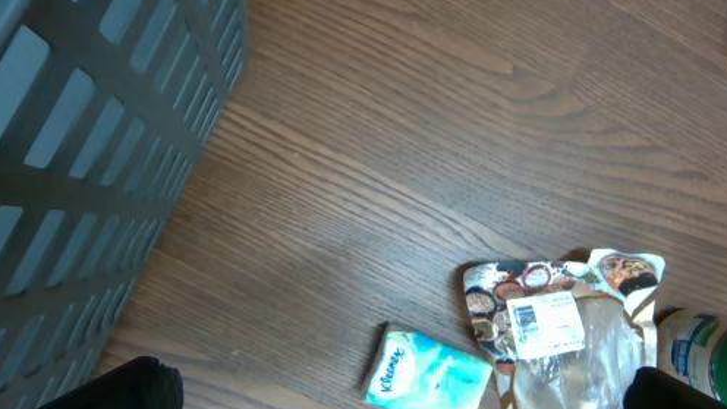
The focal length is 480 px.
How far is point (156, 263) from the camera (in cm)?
31.3
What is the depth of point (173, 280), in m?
0.32
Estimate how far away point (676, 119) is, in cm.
38.8
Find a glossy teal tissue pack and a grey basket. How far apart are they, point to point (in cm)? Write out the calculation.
Glossy teal tissue pack: at (427, 378), depth ≈ 30.9 cm
Grey basket: at (88, 41), depth ≈ 11.2 cm
Difference across the image ≈ 17.3 cm
Depth difference = 30.9 − 11.2 = 19.7 cm
Total distance = √(difference across the image² + depth difference²) = √(17.3² + 19.7²) = 26.2 cm
